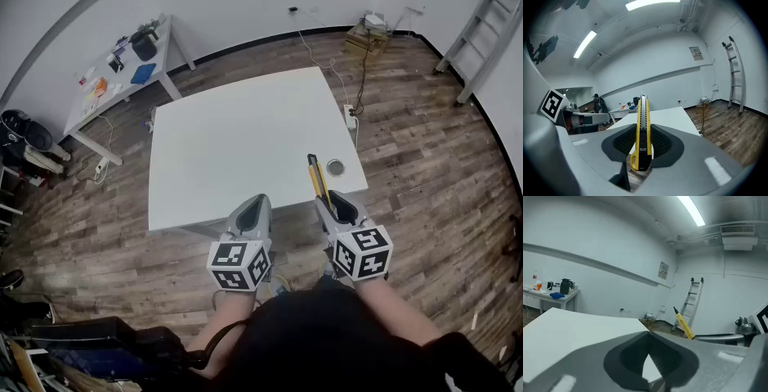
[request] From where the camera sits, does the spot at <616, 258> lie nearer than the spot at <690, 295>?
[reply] Yes.
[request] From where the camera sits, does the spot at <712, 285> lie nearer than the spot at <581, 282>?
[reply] No.
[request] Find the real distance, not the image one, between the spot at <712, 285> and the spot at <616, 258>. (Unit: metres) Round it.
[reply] 2.8 metres.
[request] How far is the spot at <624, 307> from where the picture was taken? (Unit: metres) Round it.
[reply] 2.2 metres.
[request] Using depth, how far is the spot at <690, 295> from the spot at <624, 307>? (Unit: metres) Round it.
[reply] 2.1 metres.
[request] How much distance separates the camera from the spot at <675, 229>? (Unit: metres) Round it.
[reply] 1.8 metres.
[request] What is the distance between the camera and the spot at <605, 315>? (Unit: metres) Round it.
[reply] 2.0 metres.
